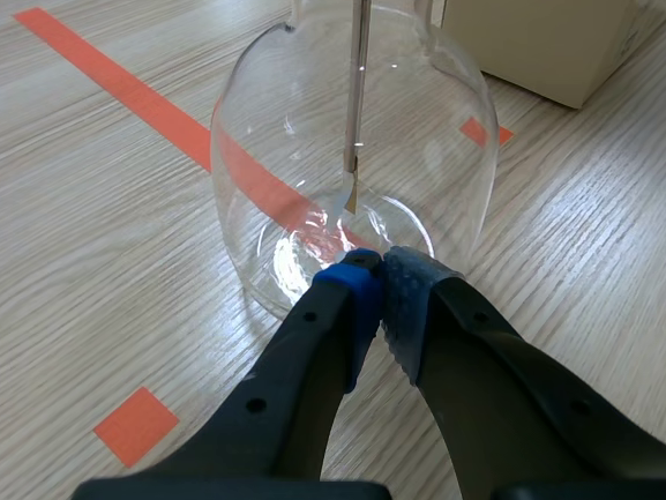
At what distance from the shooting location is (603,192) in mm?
215

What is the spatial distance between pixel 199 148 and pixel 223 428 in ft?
0.65

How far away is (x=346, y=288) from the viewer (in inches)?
3.98

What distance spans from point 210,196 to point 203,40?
0.493 feet

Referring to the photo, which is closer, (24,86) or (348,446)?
(348,446)

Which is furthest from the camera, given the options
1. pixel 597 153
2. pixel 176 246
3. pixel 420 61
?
pixel 597 153

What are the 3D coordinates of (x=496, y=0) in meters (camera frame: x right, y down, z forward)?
(0.091, -0.138, 0.246)

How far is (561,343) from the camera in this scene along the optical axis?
16.7cm

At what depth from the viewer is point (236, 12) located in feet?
1.09

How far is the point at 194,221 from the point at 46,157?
0.315 ft

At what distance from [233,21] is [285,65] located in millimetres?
249

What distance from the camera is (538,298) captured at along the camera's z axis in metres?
0.18

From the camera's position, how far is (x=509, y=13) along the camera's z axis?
24.6 cm

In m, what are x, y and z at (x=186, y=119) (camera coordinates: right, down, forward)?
(-0.081, -0.073, 0.254)

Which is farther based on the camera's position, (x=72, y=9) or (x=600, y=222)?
(x=72, y=9)

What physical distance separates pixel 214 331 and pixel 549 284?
0.14 m

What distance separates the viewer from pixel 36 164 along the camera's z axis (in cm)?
23.3

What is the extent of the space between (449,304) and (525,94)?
0.22m

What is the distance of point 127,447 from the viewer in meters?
0.15

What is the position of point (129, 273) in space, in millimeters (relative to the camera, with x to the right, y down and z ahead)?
(-84, 10, 190)

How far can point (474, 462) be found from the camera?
0.09 metres

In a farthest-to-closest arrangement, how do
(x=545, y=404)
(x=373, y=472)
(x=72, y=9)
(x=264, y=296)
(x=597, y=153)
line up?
(x=72, y=9), (x=597, y=153), (x=264, y=296), (x=373, y=472), (x=545, y=404)
